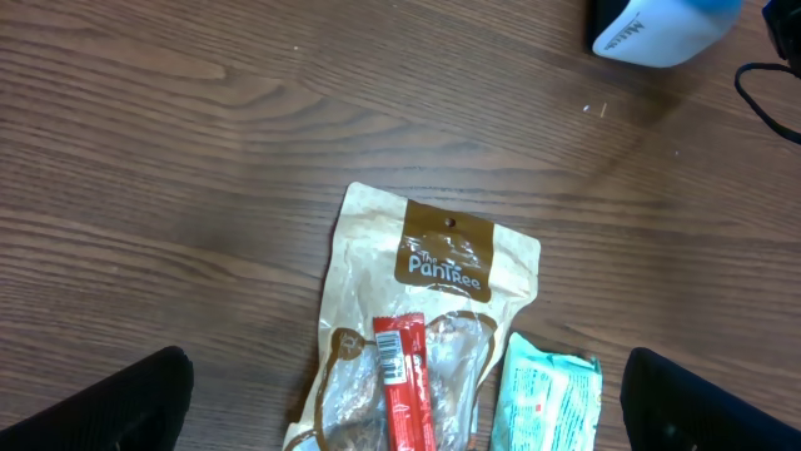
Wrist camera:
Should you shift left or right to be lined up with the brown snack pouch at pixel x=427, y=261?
The brown snack pouch at pixel x=427, y=261? right.
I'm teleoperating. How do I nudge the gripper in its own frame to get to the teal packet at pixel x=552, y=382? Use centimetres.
Measured from the fingertips in the end effector's frame, the teal packet at pixel x=552, y=382 lies 10.7 centimetres to the right, 15.3 centimetres down and 13.8 centimetres forward.
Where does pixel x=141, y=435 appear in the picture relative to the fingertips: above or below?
In the picture, pixel x=141, y=435 is below the fingertips.
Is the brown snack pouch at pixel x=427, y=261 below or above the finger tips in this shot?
The brown snack pouch at pixel x=427, y=261 appears above the finger tips in the shot.
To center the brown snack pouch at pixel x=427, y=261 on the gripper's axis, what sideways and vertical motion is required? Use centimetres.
Go 1.7 centimetres to the right and 6.8 centimetres down.
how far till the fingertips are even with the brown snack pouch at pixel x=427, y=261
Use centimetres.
16.4 centimetres.
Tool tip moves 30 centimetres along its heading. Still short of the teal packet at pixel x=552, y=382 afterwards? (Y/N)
N
